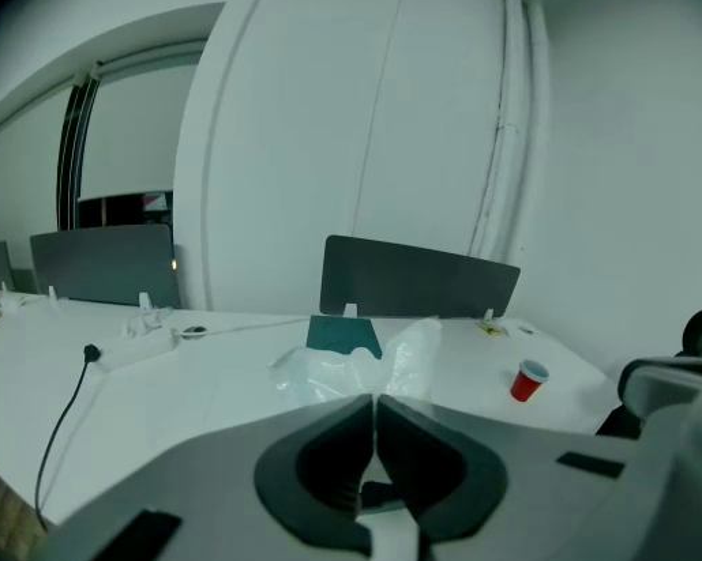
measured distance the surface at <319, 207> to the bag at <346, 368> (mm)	580
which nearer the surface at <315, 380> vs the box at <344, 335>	surface at <315, 380>
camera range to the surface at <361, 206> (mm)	646
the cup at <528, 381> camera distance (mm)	323
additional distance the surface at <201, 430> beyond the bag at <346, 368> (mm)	116
